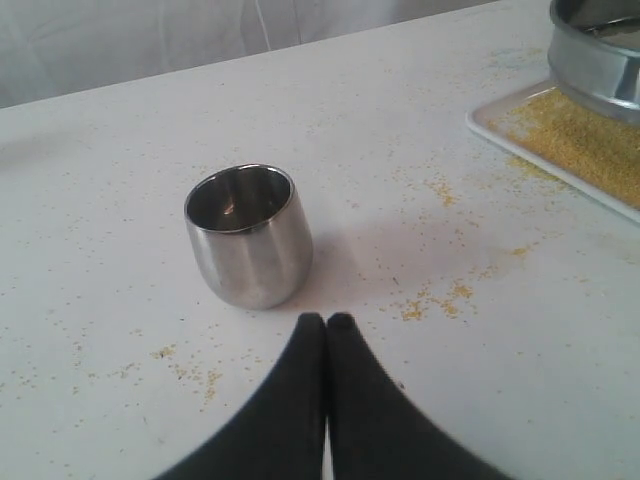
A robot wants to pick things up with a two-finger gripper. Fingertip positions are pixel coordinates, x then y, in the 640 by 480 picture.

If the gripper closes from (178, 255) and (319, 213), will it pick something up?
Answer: Yes

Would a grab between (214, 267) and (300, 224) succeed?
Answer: No

